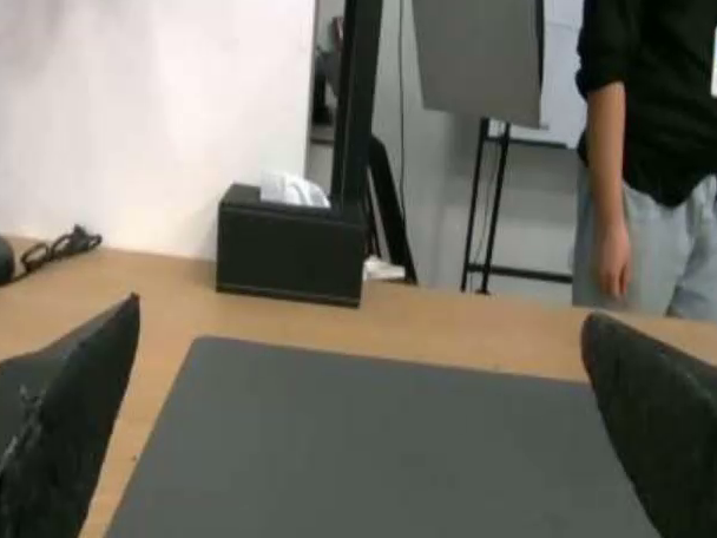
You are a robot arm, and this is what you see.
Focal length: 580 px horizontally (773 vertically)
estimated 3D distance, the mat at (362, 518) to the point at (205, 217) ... 552mm
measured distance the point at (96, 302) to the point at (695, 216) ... 1460mm
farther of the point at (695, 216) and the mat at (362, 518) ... The point at (695, 216)
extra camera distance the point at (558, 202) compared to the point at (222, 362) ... 2419mm
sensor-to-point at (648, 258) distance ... 1533mm
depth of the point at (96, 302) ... 691mm
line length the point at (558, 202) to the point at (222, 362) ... 2698mm
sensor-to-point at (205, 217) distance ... 879mm
